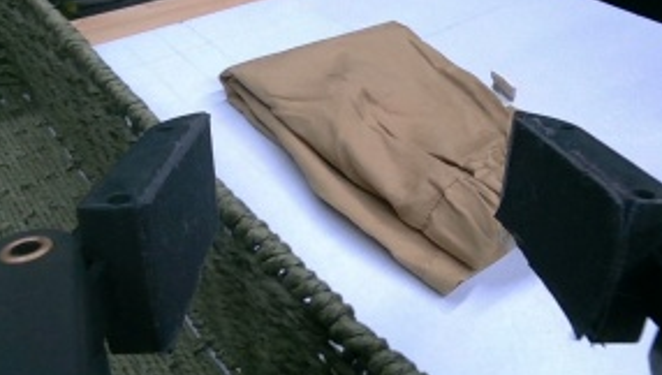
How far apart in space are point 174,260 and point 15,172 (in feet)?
0.862

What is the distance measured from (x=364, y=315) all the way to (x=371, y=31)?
0.852 feet

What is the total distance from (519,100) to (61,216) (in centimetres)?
33.3

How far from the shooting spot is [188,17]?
49.1cm

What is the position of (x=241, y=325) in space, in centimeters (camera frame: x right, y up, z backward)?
(-3.0, -4.7, -17.0)

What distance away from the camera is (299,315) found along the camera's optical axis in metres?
0.122

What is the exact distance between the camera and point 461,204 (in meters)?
0.258

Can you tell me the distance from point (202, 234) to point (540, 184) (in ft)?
0.221

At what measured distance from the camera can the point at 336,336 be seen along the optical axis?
111mm

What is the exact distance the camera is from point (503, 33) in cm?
48.7

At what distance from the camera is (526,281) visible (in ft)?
0.860

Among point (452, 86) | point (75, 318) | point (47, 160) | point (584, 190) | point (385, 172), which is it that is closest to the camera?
point (75, 318)

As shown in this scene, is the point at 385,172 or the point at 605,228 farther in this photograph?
the point at 385,172

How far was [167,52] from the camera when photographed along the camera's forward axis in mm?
416

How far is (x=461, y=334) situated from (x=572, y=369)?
51 mm

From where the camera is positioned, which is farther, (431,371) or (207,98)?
(207,98)

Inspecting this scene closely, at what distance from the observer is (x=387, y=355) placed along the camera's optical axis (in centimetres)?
10.3

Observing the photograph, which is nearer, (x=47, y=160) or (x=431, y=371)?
(x=431, y=371)

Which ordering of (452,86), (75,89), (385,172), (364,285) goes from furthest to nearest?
(452,86) → (385,172) → (364,285) → (75,89)

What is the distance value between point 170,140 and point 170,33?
38.5cm

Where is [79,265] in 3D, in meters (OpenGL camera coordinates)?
(-0.035, -0.011, -0.070)

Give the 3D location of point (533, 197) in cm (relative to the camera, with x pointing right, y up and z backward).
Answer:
(4.0, -0.2, -9.9)

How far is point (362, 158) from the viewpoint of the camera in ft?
0.940
